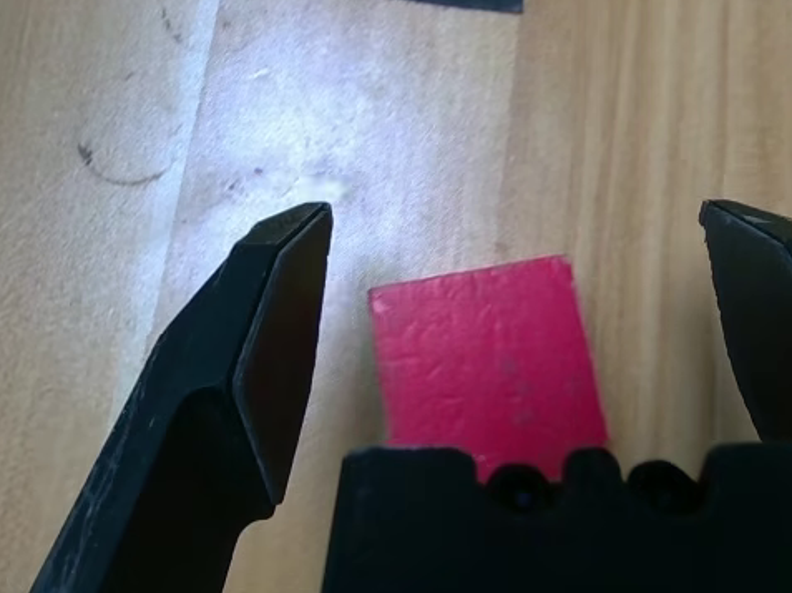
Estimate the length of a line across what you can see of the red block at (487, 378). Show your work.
Actual size ≈ 3.7 cm
Edges: (383, 396), (592, 360)
Apparent size = √((592 − 383)² + (396 − 360)²) = 212 px
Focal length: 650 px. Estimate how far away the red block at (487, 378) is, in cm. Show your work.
Depth = focal length × actual size / apparent size = 650 × 3.7 / 212 = 11.3 cm
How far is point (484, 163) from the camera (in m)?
0.17
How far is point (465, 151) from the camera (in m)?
0.17
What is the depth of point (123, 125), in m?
0.16
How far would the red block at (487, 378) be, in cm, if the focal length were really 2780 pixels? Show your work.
Depth = focal length × actual size / apparent size = 2780 × 3.7 / 212 = 48.5 cm
